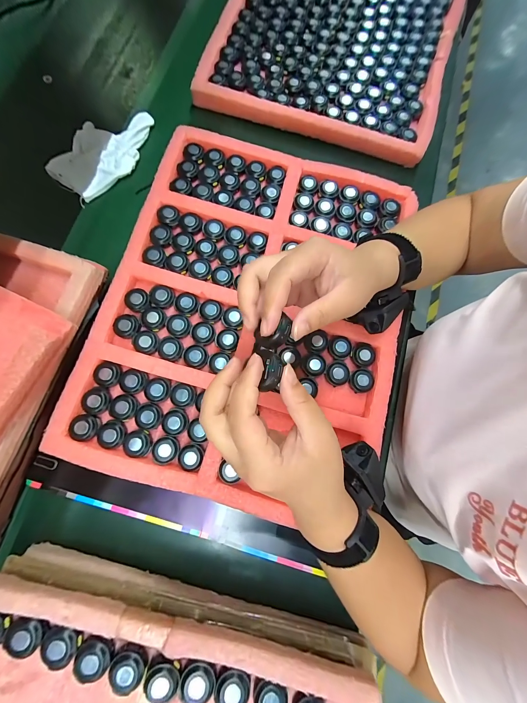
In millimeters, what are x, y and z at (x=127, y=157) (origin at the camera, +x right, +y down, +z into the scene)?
(-209, -296, 390)

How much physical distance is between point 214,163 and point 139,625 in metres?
0.53

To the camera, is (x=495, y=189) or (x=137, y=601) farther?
(x=495, y=189)

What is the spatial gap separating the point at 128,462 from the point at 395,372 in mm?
323

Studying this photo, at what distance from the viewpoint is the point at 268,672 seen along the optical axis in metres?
0.22

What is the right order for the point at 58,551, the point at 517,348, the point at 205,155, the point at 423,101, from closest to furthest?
the point at 517,348, the point at 58,551, the point at 205,155, the point at 423,101

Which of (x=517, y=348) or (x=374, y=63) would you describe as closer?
(x=517, y=348)

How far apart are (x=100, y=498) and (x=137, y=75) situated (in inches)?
26.68

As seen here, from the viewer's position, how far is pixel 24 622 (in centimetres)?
21.8

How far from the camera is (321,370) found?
1.023 ft

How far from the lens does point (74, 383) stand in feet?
0.95

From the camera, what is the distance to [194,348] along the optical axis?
1.018 feet

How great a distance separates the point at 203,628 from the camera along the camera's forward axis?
0.23m

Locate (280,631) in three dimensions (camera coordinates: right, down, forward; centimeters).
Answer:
(1.7, 28.0, 25.5)

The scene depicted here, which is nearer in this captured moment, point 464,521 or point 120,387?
point 464,521

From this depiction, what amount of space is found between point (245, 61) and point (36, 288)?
487 mm

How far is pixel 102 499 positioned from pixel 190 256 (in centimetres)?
31.7

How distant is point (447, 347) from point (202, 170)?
0.39 meters

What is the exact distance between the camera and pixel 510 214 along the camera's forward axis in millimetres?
243

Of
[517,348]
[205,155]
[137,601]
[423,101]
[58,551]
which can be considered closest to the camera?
[517,348]

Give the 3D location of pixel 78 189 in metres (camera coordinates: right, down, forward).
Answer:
(-0.276, -0.242, 0.380)

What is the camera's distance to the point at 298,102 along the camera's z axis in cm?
41.0

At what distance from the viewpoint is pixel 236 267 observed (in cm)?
34.2
